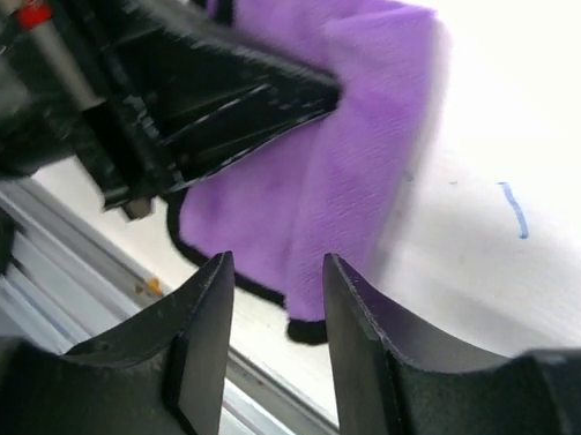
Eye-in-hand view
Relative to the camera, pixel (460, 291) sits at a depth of 19.5 centimetres.
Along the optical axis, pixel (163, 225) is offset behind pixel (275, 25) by 8.0 centimetres.
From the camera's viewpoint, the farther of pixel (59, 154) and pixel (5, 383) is pixel (59, 154).
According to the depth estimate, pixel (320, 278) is 20.2 centimetres from the camera.
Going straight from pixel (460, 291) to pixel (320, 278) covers 6.0 centimetres.
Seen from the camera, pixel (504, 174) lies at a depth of 18.0 centimetres.
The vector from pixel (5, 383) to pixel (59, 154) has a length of 15.3 centimetres.
